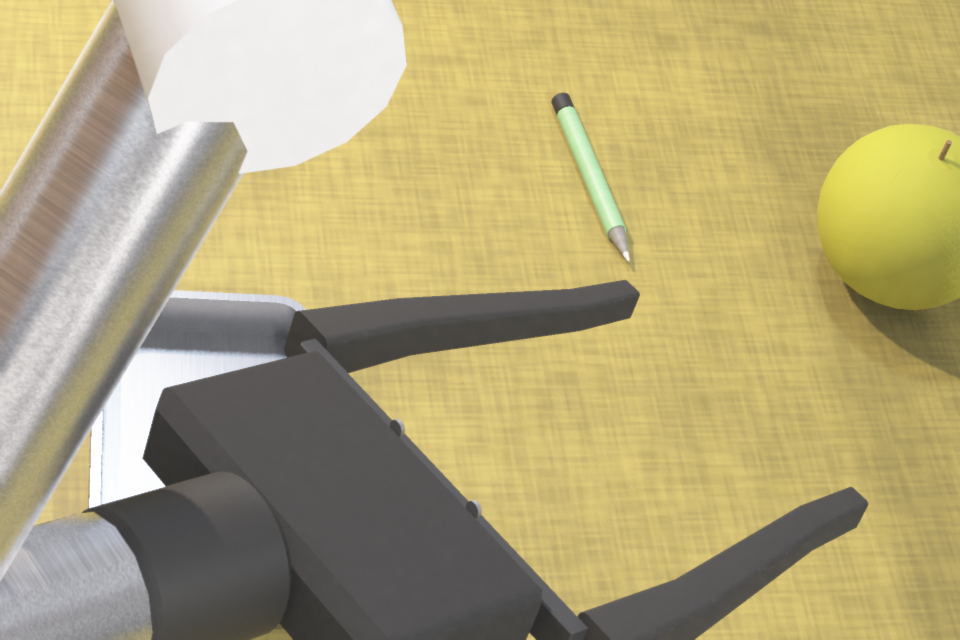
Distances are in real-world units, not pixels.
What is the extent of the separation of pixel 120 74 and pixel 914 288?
1.835ft

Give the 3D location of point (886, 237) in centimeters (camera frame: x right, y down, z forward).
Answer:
(17.1, -3.5, 92.8)

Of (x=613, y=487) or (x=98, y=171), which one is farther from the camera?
(x=613, y=487)

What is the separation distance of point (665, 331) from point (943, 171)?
0.135 metres

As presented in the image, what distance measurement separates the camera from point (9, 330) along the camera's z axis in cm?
44.7

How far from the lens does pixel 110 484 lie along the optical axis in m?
0.844

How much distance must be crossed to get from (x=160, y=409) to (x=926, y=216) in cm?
45.0

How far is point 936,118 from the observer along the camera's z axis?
3.488 feet

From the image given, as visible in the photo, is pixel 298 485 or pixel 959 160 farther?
pixel 959 160

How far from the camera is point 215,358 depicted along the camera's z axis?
891 millimetres

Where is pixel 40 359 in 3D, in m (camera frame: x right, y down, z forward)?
(-0.090, 0.008, 0.449)

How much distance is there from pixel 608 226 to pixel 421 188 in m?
0.084

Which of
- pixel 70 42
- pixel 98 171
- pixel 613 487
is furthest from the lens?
pixel 70 42

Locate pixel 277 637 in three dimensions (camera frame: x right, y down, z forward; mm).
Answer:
(-75, 118, 819)

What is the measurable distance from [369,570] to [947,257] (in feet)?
1.506

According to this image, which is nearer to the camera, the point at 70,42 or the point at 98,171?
the point at 98,171

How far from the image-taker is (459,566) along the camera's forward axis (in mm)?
549

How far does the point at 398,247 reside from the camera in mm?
950

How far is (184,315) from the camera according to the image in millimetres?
888

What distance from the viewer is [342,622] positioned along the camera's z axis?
52.6cm

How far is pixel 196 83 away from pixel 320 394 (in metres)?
0.167

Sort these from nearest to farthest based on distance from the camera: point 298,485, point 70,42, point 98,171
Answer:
point 98,171
point 298,485
point 70,42

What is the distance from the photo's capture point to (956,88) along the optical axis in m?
1.079
